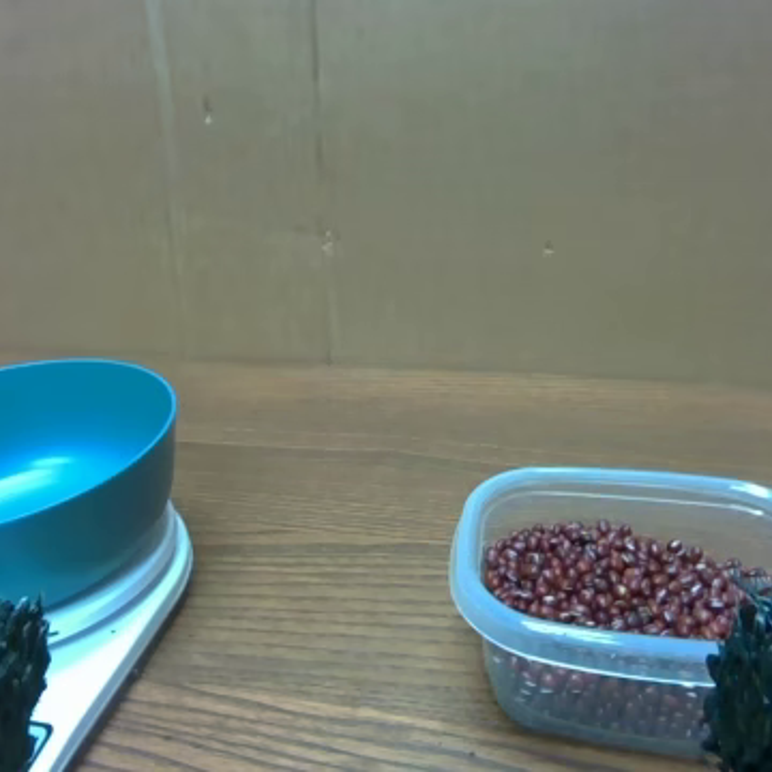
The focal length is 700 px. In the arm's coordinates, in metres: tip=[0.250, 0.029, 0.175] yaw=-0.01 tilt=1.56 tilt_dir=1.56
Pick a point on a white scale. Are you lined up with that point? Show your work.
White scale: at (106, 622)
Spot straight below the gripper: below the image
Error right in the image ≈ -0.136 m
Error up in the image ≈ 0.172 m
Image right, in the arm's axes = (cos(yaw), sin(yaw)) = (cos(-0.01), sin(-0.01)) = (1.000, -0.010)
Image up, in the arm's axes = (-sin(yaw), cos(yaw)) = (0.010, 1.000)
Move = error right × image right + error up × image up = -0.136 × (1.000, -0.010) + 0.172 × (0.010, 1.000) = (-0.134, 0.173) m
Target = tip + move = (0.250, 0.029) + (-0.134, 0.173) = (0.116, 0.202) m
Length of the move = √((-0.134)² + 0.173²) = 0.219 m
Lined up (within 0.02 m)? 0.219 ≥ 0.02, so no
